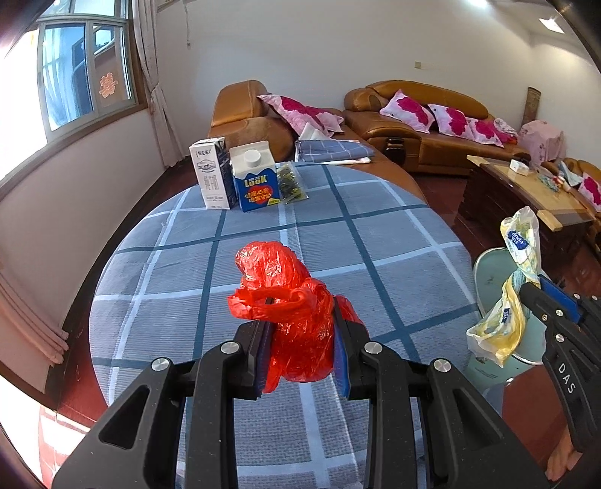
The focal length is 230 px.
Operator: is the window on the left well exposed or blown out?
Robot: part of it is blown out to white by the bright daylight.
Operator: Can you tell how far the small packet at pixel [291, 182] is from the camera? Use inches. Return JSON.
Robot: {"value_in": 17.3}
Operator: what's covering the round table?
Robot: a checked tablecloth
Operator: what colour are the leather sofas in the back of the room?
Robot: they're brown.
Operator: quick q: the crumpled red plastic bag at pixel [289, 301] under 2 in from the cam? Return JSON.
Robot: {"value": false}
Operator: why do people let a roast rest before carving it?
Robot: resting helps the meat hold on to its juices when it's cut.
